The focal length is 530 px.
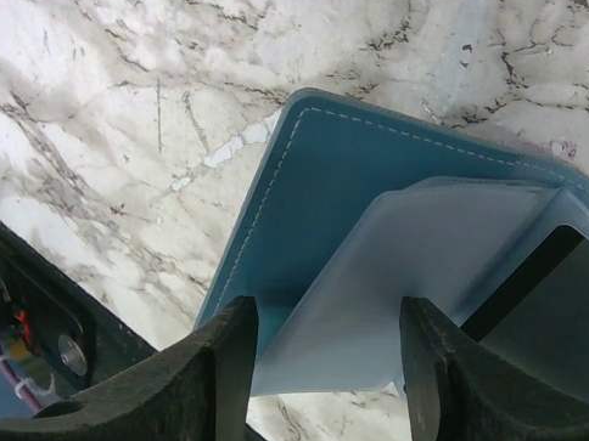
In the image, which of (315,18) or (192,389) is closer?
(192,389)

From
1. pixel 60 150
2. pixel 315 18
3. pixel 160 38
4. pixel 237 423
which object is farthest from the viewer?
pixel 60 150

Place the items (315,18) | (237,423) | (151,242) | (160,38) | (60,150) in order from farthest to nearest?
1. (60,150)
2. (151,242)
3. (160,38)
4. (315,18)
5. (237,423)

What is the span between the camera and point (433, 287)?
14.3 centimetres

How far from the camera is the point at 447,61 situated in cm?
14.6

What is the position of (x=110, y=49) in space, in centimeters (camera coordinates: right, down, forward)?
(-7.9, -7.5, 24.3)

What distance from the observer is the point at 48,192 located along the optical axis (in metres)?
0.325

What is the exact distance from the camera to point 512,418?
59 mm

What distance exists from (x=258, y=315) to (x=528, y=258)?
7.5cm

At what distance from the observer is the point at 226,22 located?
19.5cm

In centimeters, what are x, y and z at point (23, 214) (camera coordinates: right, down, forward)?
(-17.1, -0.3, 35.6)

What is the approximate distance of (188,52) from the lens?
0.697ft

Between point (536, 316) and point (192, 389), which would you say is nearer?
point (192, 389)

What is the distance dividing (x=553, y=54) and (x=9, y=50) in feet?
0.912

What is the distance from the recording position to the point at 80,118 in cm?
27.5

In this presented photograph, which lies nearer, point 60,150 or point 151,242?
point 151,242

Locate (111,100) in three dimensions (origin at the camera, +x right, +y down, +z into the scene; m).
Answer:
(-0.083, -0.055, 0.254)

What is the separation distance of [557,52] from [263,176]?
8.0cm

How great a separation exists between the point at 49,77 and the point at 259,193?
0.206 m

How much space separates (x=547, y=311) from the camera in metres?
0.136

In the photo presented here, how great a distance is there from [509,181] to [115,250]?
228 millimetres

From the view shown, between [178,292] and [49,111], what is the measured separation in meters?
0.118

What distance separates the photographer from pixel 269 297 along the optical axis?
0.486 feet
